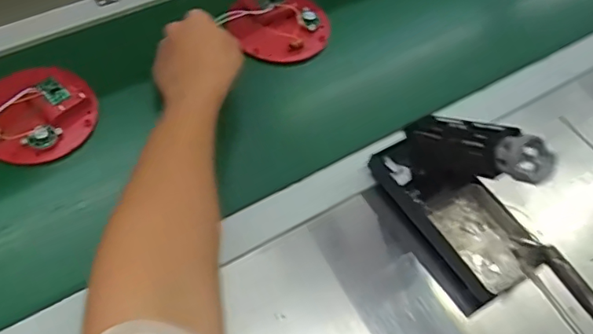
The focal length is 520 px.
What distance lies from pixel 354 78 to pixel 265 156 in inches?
10.82

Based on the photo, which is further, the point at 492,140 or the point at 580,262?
the point at 580,262

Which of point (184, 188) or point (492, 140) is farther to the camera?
point (492, 140)

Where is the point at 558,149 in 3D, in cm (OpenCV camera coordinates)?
(28.1, -1.9, 61.6)

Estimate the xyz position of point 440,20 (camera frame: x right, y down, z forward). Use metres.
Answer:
(0.242, -0.254, 0.948)

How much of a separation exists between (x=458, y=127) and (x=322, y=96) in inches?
28.23

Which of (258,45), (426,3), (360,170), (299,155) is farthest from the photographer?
(299,155)

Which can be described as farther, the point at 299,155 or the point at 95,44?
the point at 299,155

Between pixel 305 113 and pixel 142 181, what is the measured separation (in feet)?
2.899

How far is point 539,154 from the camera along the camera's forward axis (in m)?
0.431

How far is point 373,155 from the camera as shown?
1.705ft

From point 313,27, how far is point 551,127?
29.0 centimetres

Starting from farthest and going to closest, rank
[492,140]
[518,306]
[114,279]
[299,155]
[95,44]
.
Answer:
[299,155] → [95,44] → [518,306] → [492,140] → [114,279]

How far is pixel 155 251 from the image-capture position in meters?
0.290

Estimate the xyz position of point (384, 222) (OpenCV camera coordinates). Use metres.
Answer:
(0.085, 0.055, 0.537)

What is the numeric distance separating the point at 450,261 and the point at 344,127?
2.263 feet

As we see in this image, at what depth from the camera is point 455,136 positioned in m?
0.458

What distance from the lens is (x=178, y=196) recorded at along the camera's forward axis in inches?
12.57

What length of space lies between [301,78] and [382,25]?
213 mm

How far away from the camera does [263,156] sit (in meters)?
1.227

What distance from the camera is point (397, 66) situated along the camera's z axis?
1.060 meters

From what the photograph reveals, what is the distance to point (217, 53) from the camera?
499 millimetres

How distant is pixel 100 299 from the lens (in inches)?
10.61
